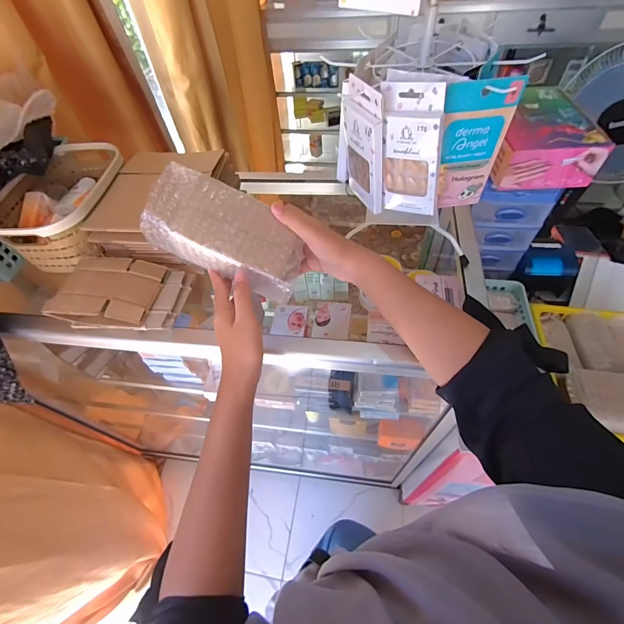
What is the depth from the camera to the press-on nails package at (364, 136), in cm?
40.0
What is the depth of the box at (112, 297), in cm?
47.0
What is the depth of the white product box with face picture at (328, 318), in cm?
66.6
